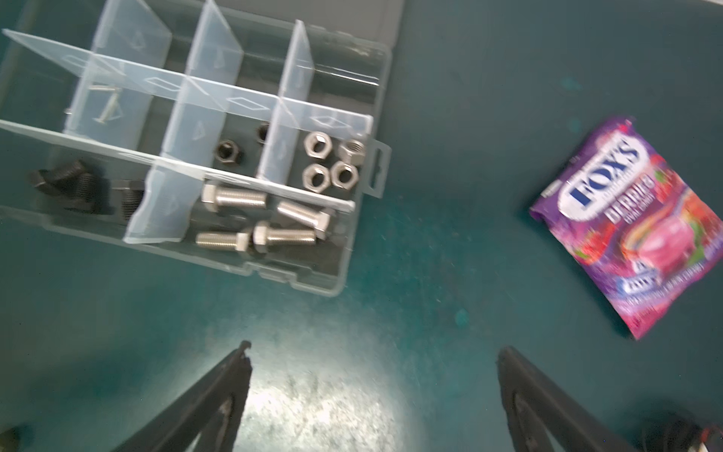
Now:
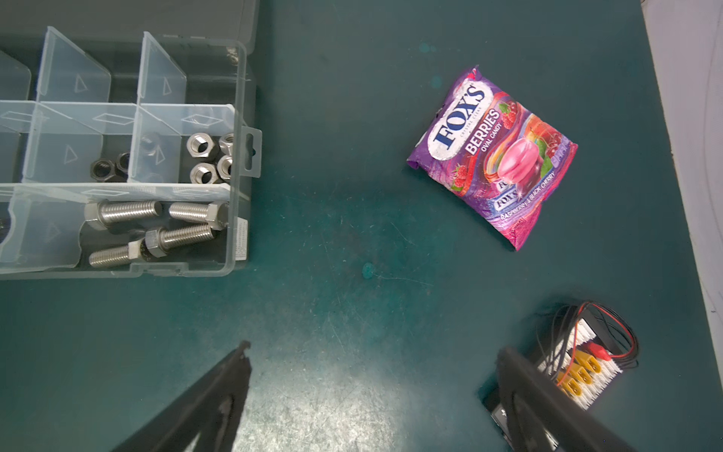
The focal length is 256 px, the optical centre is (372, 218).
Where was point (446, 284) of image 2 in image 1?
[543, 355]
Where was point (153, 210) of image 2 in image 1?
[263, 203]
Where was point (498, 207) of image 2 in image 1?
[628, 289]
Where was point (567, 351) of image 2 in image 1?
out of view
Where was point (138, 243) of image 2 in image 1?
[247, 236]
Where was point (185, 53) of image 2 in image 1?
[324, 46]
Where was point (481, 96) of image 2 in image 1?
[635, 157]
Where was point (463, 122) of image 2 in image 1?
[608, 183]
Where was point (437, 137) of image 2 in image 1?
[572, 192]
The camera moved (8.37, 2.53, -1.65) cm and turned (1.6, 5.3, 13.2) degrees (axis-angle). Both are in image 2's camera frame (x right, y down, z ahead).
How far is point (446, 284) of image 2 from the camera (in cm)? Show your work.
Same point in image 1: (543, 355)
Lens distortion: small, but non-square pixels can throw off triangulation
Depth by eye ≈ 26.5 cm
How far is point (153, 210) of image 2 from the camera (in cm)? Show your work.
Same point in image 1: (263, 203)
Lens distortion: small
With the camera's turn undone = (263, 203) rotated by (-1.6, -5.3, -13.2) degrees = (234, 239)
Parallax in x = 234 − 153 = 81 px
Pixels from centre = 234 − 372 = -138 px
Depth = (focal length × move right − pixels from centre × move ahead) / parallax = (256 × 8.37 − (-138) × (-1.65)) / 81 = (2142.72 − 227.7) / 81 = 1915.02 / 81 = 23.6 cm
